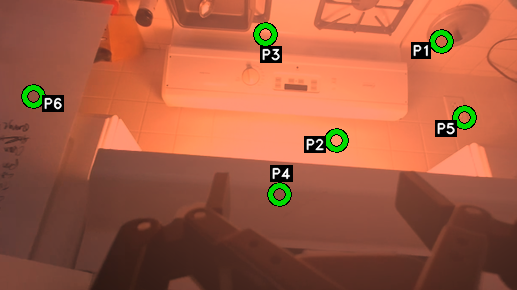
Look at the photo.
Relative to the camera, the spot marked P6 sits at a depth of 0.623m.
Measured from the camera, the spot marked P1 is 1.010m away.
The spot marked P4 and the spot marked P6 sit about 0.540m from each other.
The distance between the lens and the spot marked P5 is 1.110m.
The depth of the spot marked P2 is 1.030m.
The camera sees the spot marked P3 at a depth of 1.047m.
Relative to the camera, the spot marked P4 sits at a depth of 0.442m.
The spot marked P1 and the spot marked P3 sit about 0.566m from each other.
